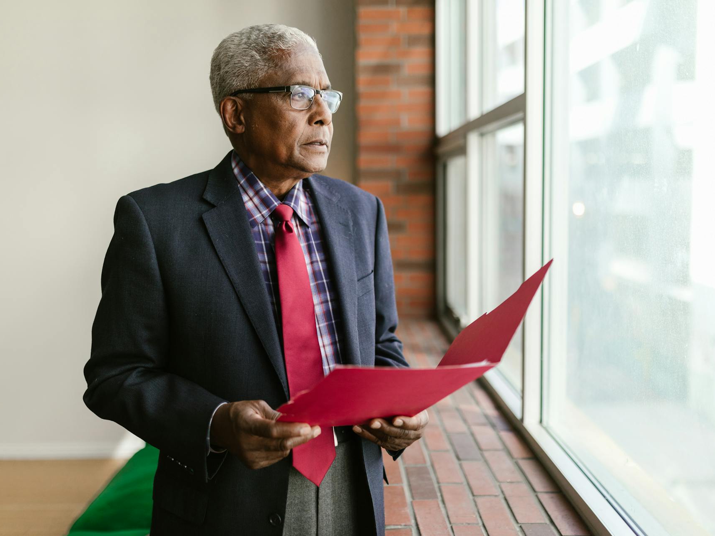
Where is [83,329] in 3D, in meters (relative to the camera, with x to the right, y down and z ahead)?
(-1.91, 0.43, 4.53)

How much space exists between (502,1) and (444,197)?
1.67 m

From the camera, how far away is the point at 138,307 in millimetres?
1160

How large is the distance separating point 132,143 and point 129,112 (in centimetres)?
22

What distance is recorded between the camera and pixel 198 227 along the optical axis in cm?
122

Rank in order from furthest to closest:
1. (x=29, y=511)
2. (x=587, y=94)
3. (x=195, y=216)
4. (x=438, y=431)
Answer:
(x=29, y=511)
(x=438, y=431)
(x=587, y=94)
(x=195, y=216)

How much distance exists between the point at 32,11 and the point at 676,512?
4768 millimetres

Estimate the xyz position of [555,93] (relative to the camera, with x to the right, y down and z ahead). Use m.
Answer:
(0.68, -0.60, 2.22)

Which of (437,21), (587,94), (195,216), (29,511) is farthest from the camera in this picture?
(437,21)

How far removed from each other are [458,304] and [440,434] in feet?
6.18

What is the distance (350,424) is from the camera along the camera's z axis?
3.64 feet

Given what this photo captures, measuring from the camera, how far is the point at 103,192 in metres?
4.53

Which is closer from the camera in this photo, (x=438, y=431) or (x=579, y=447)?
(x=579, y=447)

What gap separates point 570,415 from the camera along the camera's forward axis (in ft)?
7.23

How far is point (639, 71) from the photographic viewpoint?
1.58 meters

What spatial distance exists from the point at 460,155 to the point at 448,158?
29 centimetres

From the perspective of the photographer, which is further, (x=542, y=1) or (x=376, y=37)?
(x=376, y=37)

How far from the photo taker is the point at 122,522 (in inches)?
105

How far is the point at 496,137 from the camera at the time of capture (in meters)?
3.33

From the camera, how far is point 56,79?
449 cm

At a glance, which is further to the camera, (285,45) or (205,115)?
(205,115)

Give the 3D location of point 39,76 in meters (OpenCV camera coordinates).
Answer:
(-2.20, -1.32, 4.47)

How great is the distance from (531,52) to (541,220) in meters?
0.58
